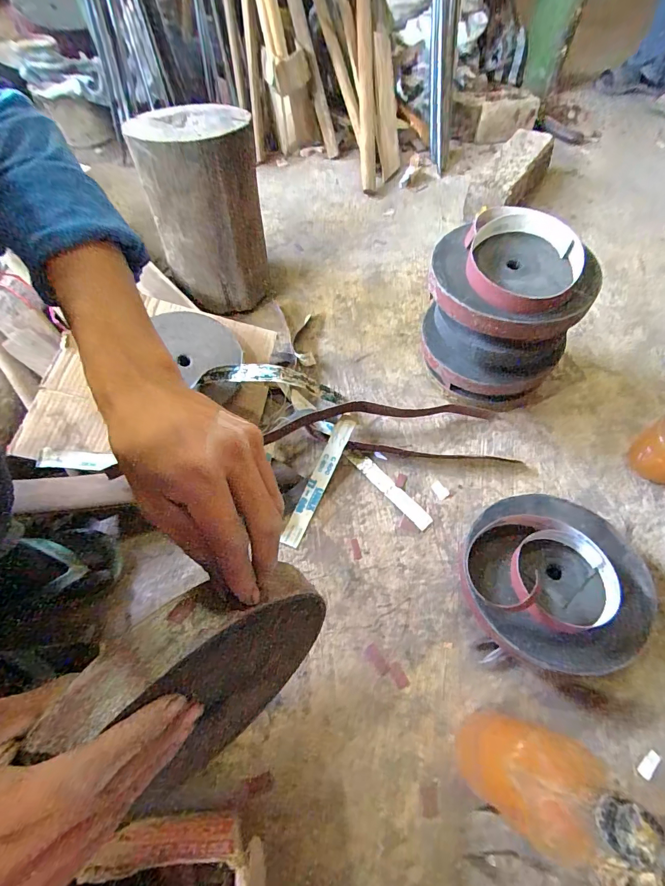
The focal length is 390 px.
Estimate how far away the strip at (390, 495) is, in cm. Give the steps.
Endpoints: (349, 451), (429, 527)
True size ≈ 17.9 cm
Size in the image = √((429 - 349)² + (527 - 451)²) = 110 px
Distance from the camera = focal length × true size / size in the image = 390 × 17.9 / 110 = 63.5 cm
